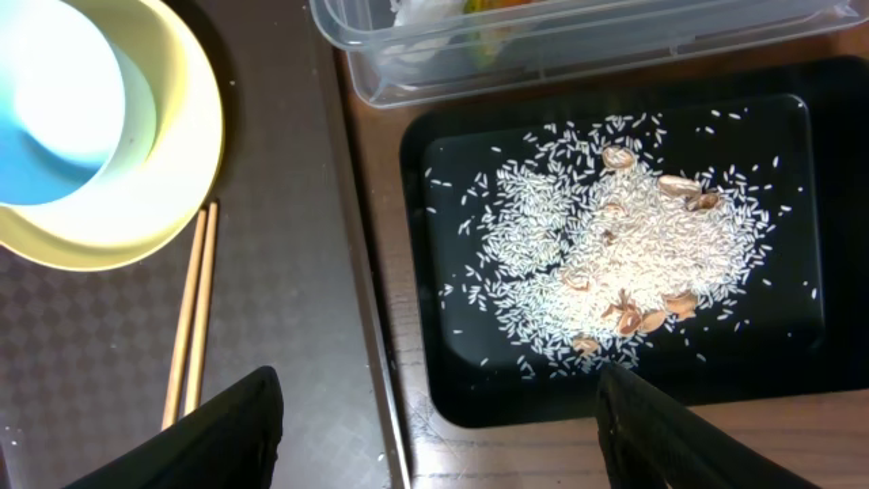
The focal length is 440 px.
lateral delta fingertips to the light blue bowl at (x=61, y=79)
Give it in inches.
Close to 9.7 in left.
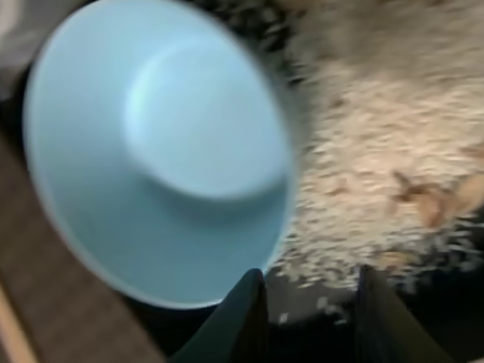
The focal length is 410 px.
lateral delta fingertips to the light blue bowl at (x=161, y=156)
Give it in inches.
Close to 2.8 in left.
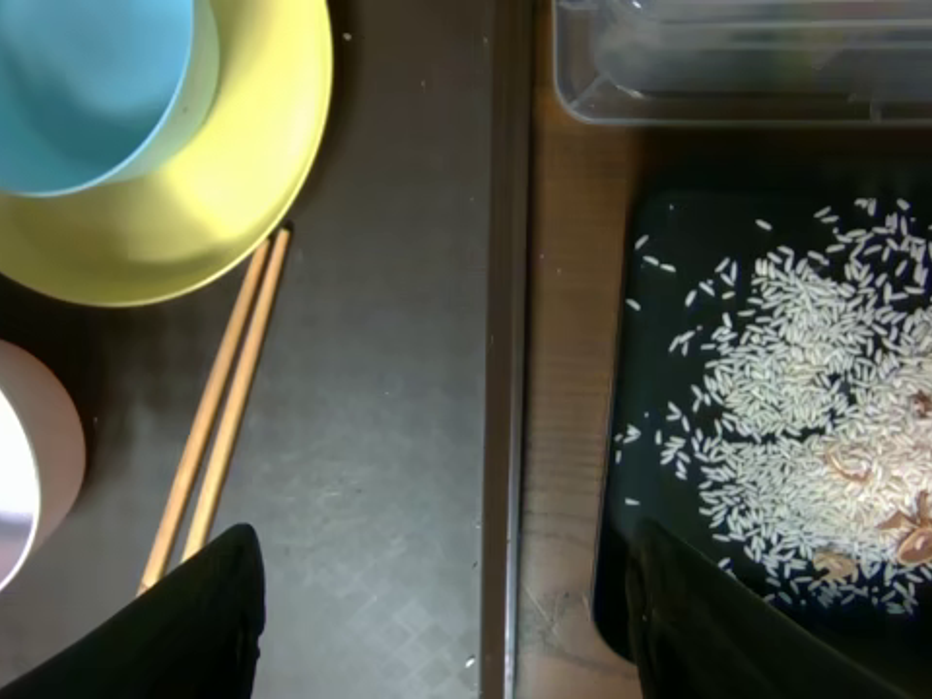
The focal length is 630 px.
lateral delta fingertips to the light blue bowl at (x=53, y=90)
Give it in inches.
Close to 6.4 in left.
